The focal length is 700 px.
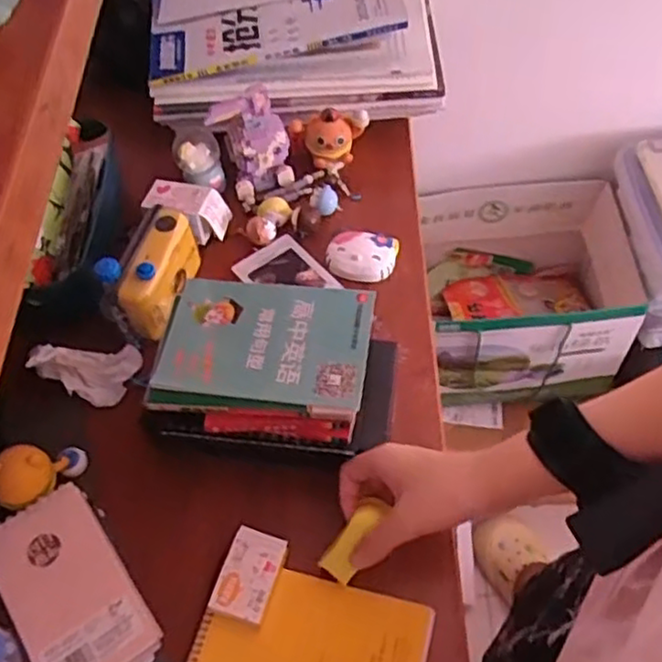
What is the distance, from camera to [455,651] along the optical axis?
1.532 feet

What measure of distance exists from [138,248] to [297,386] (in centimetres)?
20.4

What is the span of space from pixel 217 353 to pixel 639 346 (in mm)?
809

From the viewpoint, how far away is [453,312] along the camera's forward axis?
47.84 inches

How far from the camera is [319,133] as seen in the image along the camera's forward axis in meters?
0.692

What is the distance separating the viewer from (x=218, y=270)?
663 millimetres

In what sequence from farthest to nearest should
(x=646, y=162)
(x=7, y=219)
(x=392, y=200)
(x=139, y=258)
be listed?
(x=646, y=162), (x=392, y=200), (x=139, y=258), (x=7, y=219)

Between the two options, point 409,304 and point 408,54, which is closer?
point 409,304

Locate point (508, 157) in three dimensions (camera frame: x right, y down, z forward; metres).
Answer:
(0.275, -0.268, 1.078)

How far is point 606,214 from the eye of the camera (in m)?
1.134

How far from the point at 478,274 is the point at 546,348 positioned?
0.854 ft

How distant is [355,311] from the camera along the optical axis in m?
0.504

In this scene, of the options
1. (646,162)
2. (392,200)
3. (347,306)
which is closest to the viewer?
(347,306)

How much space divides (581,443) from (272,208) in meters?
0.390

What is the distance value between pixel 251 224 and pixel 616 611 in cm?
44.2

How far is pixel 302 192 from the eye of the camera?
0.714 meters

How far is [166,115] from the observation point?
72.7 centimetres

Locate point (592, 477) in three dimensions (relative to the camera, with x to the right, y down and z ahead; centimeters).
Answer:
(15.1, 8.4, 40.1)

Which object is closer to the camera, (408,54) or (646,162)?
(408,54)

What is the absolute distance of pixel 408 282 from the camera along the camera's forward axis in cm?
64.7

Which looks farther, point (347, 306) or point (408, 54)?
point (408, 54)

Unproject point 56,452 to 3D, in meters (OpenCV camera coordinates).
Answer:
(-0.222, 0.098, 0.564)

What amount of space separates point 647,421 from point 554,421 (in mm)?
53
